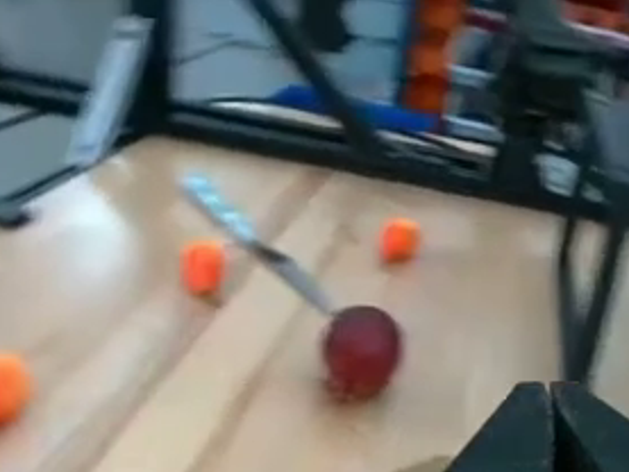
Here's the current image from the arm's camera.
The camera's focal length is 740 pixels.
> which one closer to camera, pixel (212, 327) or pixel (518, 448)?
pixel (518, 448)
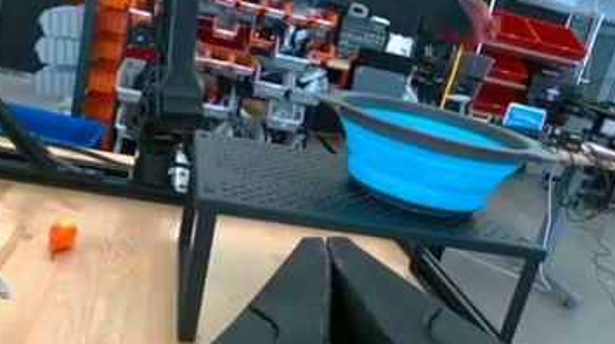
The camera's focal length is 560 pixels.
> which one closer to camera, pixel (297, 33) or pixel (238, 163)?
pixel (238, 163)
